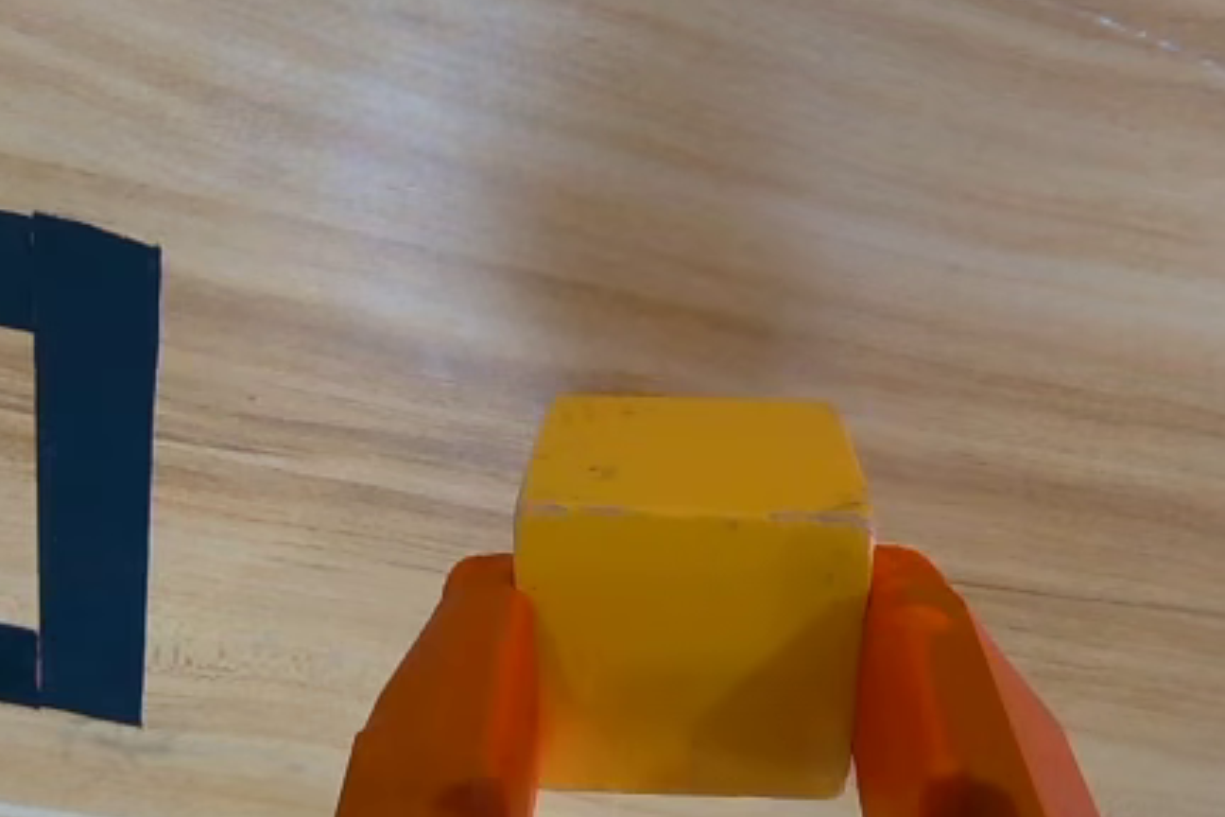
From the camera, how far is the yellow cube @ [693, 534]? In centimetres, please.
12.6 cm.
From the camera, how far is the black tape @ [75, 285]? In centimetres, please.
18.1 cm.
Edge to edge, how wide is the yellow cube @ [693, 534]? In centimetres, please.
4.0 cm
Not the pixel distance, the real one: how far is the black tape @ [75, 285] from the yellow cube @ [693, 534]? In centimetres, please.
About 12.1 cm.
